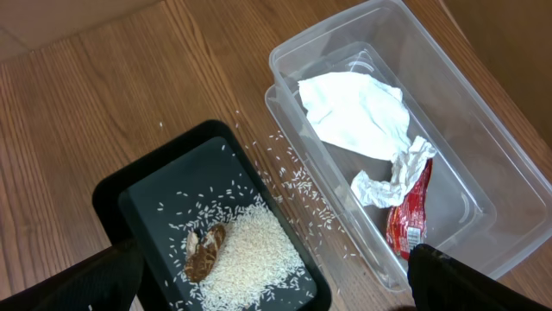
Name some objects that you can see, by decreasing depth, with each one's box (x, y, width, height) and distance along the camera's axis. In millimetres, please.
- white crumpled tissue: [298, 72, 138, 136]; 391 mm
- black tray: [92, 121, 239, 189]; 386 mm
- clear plastic container: [266, 0, 286, 290]; 381 mm
- red wrapper: [386, 159, 46, 101]; 359 mm

